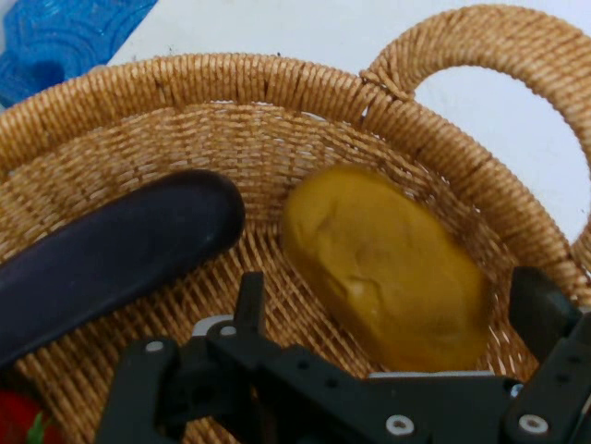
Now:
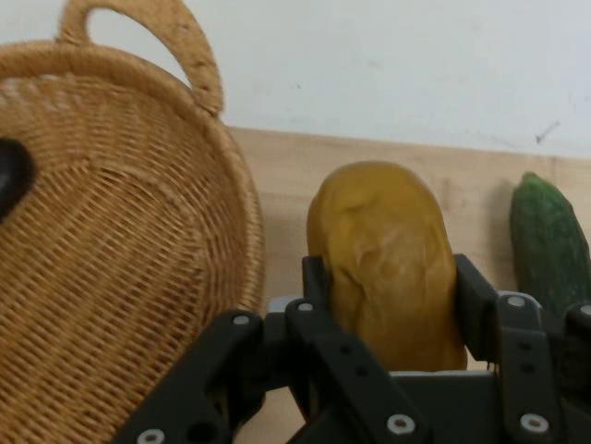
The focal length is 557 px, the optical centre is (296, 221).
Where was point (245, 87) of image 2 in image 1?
hidden
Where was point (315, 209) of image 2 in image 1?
moved
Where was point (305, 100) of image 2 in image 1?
out of view
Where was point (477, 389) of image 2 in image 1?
on the gripper
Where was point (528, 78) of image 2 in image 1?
out of view
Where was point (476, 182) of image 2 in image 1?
out of view
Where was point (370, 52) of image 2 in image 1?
out of view
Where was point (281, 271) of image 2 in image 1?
out of view
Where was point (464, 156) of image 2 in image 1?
out of view
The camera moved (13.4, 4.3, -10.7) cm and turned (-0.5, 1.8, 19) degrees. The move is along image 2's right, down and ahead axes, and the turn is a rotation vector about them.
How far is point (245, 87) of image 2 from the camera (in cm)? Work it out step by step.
Same point in image 1: hidden, so can't triangulate
Depth by eye ~ 39.5 cm
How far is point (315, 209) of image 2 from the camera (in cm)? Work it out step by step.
Same point in image 1: it moved, so can't triangulate
Depth by eye ~ 19.4 cm
